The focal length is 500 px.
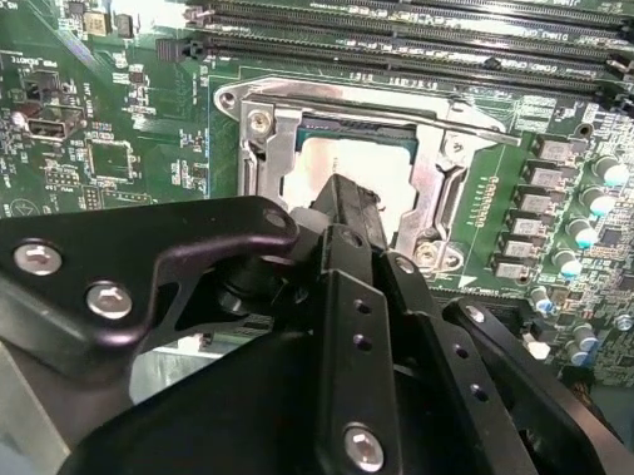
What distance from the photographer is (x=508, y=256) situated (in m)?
0.202

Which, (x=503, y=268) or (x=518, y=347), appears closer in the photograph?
(x=518, y=347)

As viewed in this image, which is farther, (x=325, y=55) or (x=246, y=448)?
(x=325, y=55)

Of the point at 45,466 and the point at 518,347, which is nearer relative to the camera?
the point at 45,466

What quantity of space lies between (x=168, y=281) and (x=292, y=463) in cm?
3.9

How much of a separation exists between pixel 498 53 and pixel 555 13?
0.020 meters

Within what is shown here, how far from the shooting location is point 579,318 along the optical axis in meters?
0.222

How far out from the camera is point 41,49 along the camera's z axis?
0.557 feet

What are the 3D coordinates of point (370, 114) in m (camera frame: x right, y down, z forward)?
(0.018, -0.043, 0.172)

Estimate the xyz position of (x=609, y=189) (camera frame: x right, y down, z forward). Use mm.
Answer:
(111, -18, 188)

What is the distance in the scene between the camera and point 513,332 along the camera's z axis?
8.53 inches

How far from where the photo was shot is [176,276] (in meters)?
0.089

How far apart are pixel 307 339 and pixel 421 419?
0.077 ft

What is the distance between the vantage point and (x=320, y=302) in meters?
0.094

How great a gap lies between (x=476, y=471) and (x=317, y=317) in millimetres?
35

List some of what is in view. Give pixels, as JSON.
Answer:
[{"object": "cpu", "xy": [327, 164]}]

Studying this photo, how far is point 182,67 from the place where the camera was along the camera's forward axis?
17.1cm

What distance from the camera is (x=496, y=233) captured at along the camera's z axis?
20.0cm
